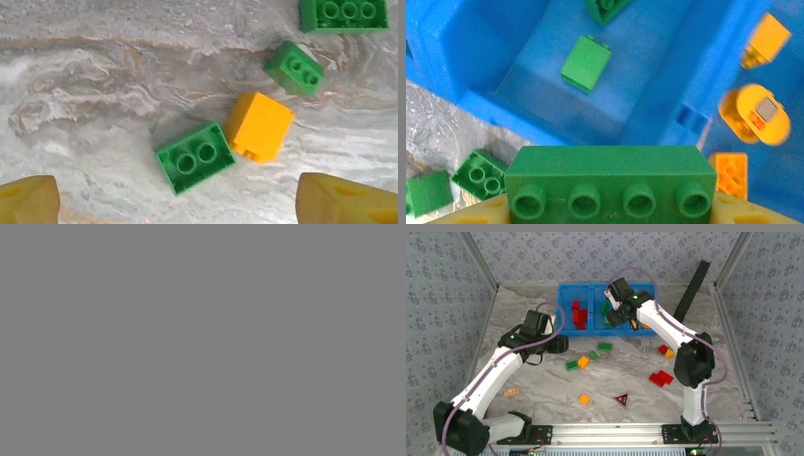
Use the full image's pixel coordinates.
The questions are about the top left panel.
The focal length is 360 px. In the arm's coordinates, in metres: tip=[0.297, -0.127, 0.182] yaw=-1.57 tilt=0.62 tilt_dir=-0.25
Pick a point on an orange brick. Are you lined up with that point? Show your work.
Orange brick: pixel (261, 126)
Going straight down, the gripper lands at: (135, 144)
Gap right in the image ~ 0.083 m
Gap up in the image ~ 0.014 m
Image right, in the arm's axes = (cos(yaw), sin(yaw)) = (cos(-1.57), sin(-1.57)) = (0.001, -1.000)
Image up, in the arm's axes = (-sin(yaw), cos(yaw)) = (1.000, 0.001)
Move = gap right * image right + gap up * image up = 0.083 * (0.001, -1.000) + 0.014 * (1.000, 0.001) = (0.014, -0.083) m
Goal = tip + move = (0.297, -0.127) + (0.014, -0.083) = (0.311, -0.210) m
Length of the move = sqrt(0.014**2 + (-0.083)**2) = 0.084 m
Lined up (within 0.02 m)? 0.084 >= 0.02, so no
